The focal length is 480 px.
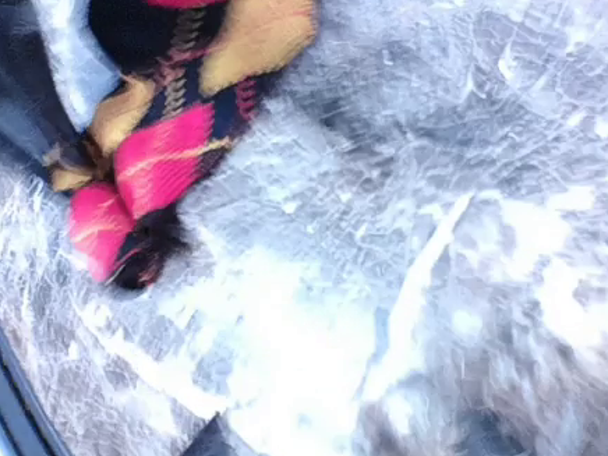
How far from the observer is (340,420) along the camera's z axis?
0.404 ft

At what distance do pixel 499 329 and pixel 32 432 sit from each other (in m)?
0.22

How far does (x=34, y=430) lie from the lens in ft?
0.66

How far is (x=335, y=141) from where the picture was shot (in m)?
0.13

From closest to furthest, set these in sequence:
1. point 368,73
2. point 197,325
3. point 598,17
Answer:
point 598,17, point 368,73, point 197,325

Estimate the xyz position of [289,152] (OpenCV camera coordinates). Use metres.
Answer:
(-0.004, -0.022, 0.141)

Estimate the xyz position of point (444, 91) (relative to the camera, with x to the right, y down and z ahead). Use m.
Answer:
(0.037, -0.036, 0.119)

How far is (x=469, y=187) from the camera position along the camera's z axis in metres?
0.11

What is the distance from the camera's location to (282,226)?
0.457 feet

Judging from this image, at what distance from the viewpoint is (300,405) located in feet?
0.43

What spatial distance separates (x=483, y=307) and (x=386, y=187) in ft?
0.13

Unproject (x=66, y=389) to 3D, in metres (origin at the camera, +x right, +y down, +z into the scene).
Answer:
(-0.106, 0.072, 0.187)

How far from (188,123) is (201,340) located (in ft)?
0.23

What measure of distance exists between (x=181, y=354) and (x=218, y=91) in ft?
0.29

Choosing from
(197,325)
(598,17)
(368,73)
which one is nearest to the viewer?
(598,17)

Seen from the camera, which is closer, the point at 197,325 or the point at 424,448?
the point at 424,448

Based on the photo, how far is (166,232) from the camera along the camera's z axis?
6.42 inches

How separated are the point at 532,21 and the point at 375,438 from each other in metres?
0.12

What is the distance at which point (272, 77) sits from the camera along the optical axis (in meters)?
0.15

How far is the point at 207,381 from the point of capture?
14.7cm

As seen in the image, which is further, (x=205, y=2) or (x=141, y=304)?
(x=141, y=304)

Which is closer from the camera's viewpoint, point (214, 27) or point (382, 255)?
point (382, 255)

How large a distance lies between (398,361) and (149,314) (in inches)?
3.59
